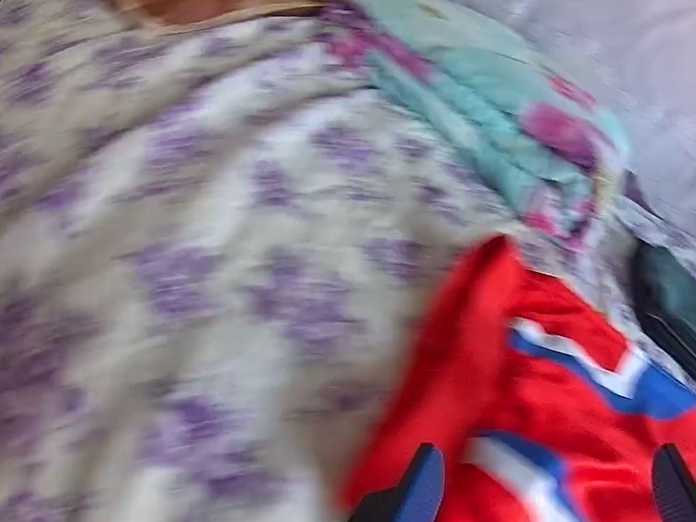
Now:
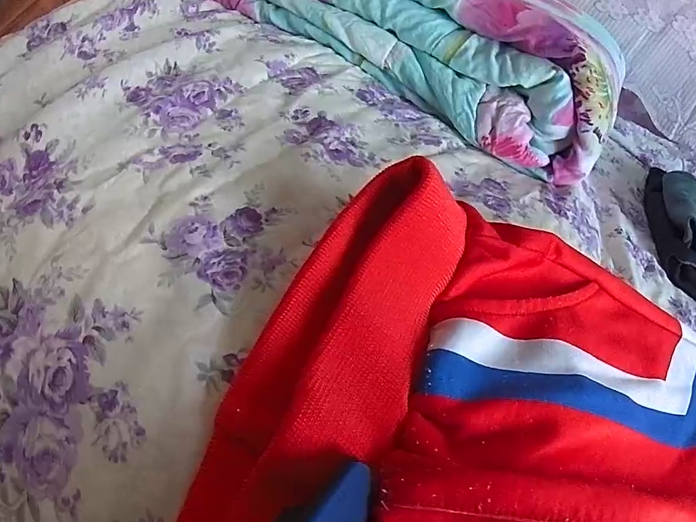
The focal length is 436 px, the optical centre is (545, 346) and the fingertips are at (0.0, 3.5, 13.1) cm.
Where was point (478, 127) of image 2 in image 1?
[523, 205]
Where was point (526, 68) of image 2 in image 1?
[561, 167]
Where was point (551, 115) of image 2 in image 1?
[570, 203]
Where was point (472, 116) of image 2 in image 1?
[519, 195]
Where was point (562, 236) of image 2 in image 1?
[570, 288]
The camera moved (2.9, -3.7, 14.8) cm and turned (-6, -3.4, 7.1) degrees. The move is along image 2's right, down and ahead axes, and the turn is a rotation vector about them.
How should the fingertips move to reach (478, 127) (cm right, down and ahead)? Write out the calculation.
Same point in image 1: (523, 205)
Lens distortion: too large to triangulate
Depth ≈ 27.8 cm
Right of the camera ≈ -4.8 cm
Down from the camera ≈ -15.5 cm
Offset = (right, down, depth) − fingertips = (-4.8, -15.5, 27.8) − (0.0, 3.5, 13.1) = (-4.8, -19.0, 14.7) cm
Between the fingers? no
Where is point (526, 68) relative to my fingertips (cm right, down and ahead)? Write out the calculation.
Same point in image 1: (561, 167)
Lens distortion: too large to triangulate
Depth ≈ 26.4 cm
Right of the camera ≈ -1.4 cm
Down from the camera ≈ -19.8 cm
Offset = (right, down, depth) − fingertips = (-1.4, -19.8, 26.4) − (0.0, 3.5, 13.1) = (-1.4, -23.3, 13.3) cm
Between the fingers? no
